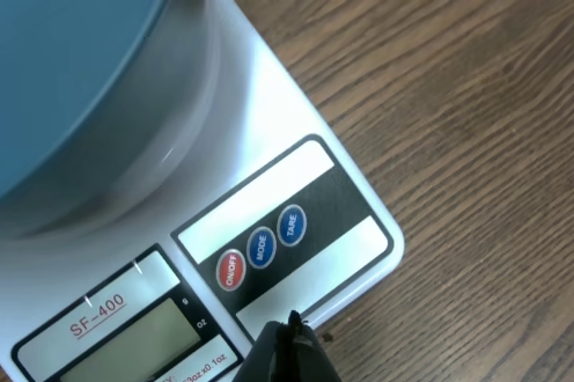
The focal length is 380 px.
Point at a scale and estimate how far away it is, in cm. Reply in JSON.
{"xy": [120, 311], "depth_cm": 14.1}
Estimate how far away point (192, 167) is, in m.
0.14
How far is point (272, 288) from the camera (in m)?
0.14
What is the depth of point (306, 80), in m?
0.17
